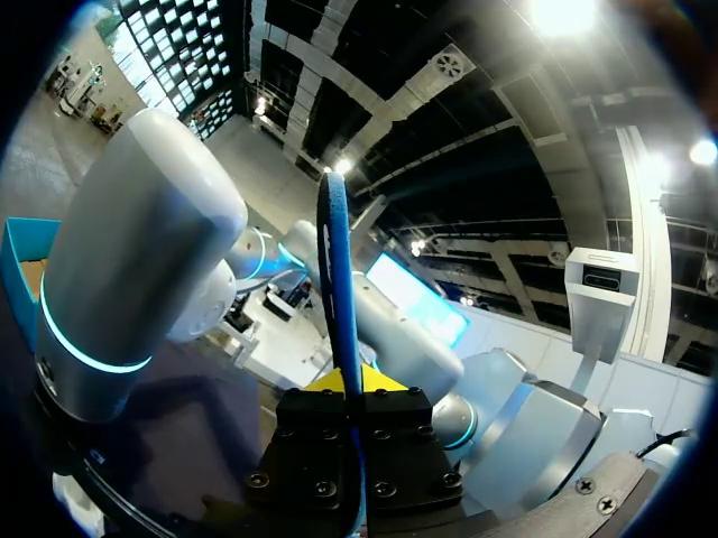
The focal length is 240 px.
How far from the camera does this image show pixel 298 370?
117.95 inches

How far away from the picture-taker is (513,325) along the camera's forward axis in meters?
2.404

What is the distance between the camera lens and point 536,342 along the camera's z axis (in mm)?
1929

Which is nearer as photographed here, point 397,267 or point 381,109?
point 397,267

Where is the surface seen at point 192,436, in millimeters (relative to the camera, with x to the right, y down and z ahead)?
(-409, 403, 377)

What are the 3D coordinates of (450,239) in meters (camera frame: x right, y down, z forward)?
(2.819, -1.075, 6.726)

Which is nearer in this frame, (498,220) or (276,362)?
(276,362)

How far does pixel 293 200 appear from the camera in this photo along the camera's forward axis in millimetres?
7674

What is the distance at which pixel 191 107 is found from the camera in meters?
4.876

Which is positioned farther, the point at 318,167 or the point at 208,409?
the point at 318,167

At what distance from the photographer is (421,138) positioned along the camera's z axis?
4693 mm

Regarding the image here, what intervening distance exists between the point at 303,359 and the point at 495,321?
2.886 m

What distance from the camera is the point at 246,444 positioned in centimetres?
50.1

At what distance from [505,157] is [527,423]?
5.103 metres

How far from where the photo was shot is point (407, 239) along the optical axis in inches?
319.66

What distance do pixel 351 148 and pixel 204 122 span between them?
221.71 inches

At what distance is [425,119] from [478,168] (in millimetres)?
1581

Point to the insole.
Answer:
(337, 258)
